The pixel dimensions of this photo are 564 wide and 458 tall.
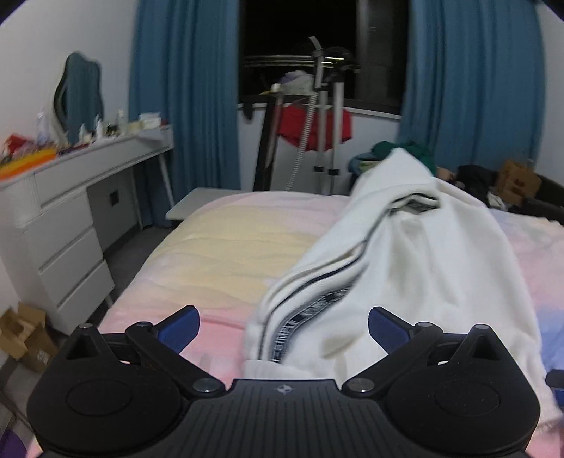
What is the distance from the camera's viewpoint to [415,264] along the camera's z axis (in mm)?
298

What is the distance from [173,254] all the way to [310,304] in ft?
0.847

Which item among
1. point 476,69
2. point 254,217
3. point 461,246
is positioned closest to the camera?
point 461,246

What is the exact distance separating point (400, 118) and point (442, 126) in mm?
314

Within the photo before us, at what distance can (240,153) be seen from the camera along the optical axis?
1.837 meters

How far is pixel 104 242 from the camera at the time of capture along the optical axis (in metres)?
1.588

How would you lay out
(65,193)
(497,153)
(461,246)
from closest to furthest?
(461,246) → (65,193) → (497,153)

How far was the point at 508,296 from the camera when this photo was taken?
10.10 inches

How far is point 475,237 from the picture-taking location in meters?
0.316

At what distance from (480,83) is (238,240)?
2080mm

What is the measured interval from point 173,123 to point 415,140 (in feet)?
5.642

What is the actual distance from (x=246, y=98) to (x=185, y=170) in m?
0.696

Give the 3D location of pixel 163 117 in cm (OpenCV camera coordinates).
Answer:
(-91.2, -95.0, 165.5)

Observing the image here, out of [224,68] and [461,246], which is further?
[224,68]

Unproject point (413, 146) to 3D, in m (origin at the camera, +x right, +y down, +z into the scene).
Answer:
(0.796, -0.611, 1.416)

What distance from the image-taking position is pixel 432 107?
1.439m

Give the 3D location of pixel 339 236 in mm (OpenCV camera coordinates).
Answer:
(56, -9, 270)

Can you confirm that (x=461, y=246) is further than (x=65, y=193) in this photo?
No

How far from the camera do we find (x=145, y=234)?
1.932 metres

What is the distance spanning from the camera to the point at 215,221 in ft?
1.586

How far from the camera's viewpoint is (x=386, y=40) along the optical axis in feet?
4.569

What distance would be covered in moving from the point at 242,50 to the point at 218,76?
374 mm
